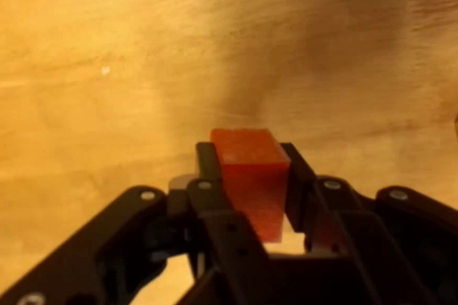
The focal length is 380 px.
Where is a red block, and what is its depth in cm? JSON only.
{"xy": [256, 189], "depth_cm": 14.7}
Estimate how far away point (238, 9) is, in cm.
20.9
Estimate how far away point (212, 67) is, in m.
0.227
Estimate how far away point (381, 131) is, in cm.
23.0
